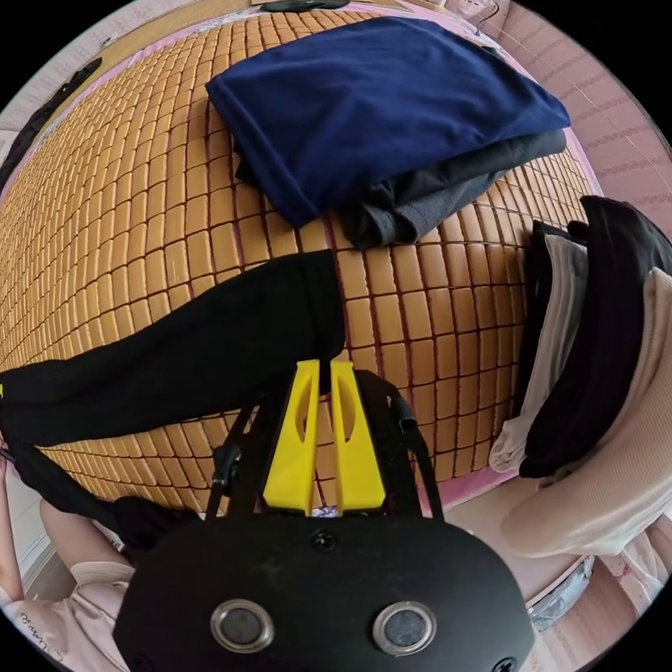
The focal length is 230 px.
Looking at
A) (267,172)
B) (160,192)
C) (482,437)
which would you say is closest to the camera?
(267,172)

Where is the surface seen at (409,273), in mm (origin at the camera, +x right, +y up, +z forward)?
(63, 54, 187)

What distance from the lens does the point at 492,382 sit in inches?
7.89

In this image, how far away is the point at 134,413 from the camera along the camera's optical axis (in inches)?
6.62

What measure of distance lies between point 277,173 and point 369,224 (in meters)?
0.076

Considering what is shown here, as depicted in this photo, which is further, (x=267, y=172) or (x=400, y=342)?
(x=400, y=342)

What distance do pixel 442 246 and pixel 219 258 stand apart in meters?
0.195

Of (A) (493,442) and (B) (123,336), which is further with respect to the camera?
(A) (493,442)

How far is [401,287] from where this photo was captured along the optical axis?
0.615 ft

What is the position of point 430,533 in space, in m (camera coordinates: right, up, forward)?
(0.024, -0.047, 0.039)

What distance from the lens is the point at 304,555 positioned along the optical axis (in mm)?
35

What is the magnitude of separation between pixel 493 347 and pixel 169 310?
310 mm

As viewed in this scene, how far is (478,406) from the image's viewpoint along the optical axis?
202 mm

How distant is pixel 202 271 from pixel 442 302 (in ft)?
0.690

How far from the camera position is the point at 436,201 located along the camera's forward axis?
15.8cm

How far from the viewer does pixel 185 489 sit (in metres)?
0.185

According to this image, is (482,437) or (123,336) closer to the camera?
(123,336)

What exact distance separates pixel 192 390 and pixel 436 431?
239mm

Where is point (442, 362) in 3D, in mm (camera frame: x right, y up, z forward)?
(98, -22, 194)

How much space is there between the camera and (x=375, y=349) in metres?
0.192

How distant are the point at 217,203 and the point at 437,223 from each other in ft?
0.621

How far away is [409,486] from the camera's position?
5.6cm

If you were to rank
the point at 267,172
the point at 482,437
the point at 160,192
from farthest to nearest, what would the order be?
the point at 482,437, the point at 160,192, the point at 267,172
